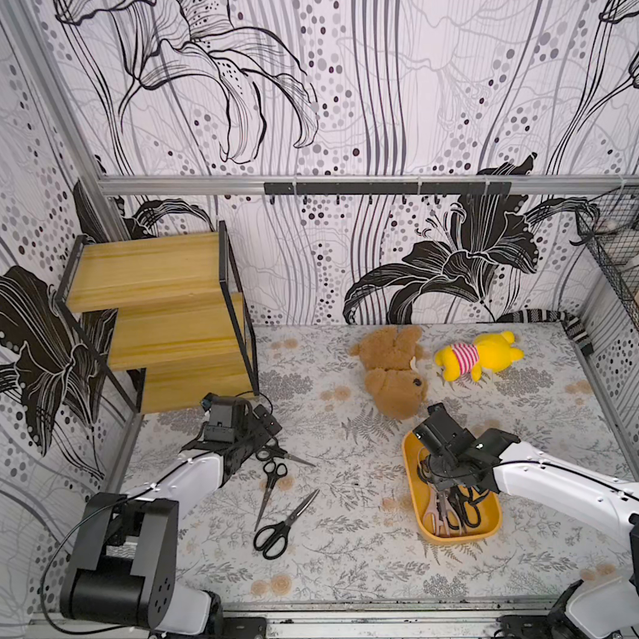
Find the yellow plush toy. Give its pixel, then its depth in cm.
(453, 361), 107.3 cm
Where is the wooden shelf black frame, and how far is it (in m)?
(181, 337), 0.988 m
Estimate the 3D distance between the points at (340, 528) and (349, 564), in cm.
7.1
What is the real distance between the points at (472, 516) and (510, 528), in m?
0.08
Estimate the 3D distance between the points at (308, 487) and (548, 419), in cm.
58.5
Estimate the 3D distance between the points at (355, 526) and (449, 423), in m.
0.33
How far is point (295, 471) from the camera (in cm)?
96.1
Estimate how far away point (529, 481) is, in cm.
55.7
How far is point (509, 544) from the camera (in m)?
0.86
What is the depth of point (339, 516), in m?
0.90
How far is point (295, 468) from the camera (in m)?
0.96
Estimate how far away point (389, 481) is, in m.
0.94
